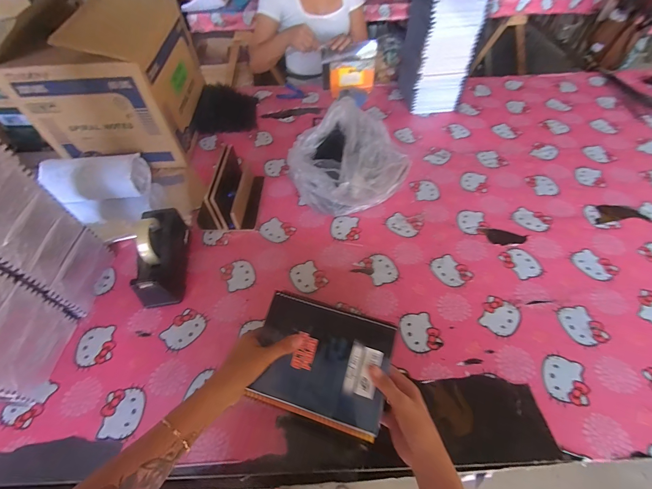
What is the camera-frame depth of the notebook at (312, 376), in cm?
44.7
